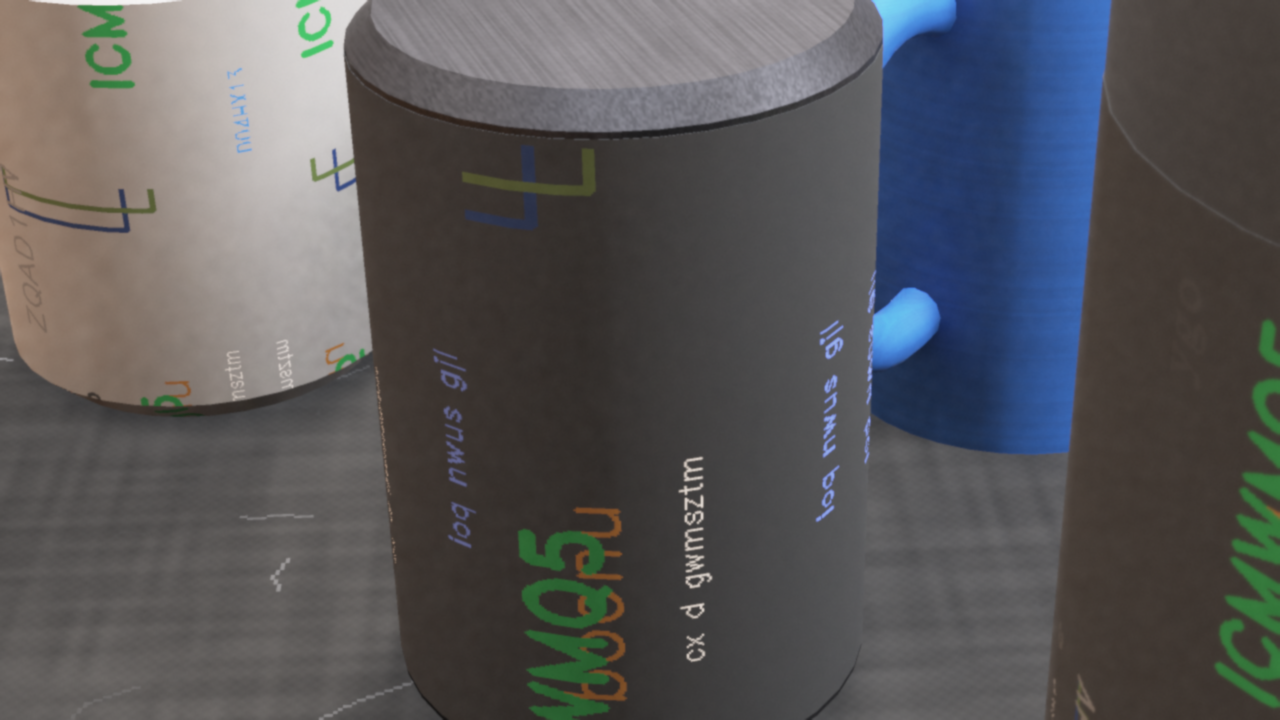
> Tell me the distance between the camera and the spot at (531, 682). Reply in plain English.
Maybe 30.5 centimetres.
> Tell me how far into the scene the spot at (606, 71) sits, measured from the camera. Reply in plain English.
The depth is 26.6 centimetres.
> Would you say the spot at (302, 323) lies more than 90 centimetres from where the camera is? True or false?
false
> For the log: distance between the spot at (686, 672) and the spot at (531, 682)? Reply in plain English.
Around 2.3 centimetres.
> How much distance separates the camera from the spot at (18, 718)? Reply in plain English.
33.1 centimetres.
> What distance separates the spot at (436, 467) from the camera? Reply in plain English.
It's roughly 29.6 centimetres from the lens.
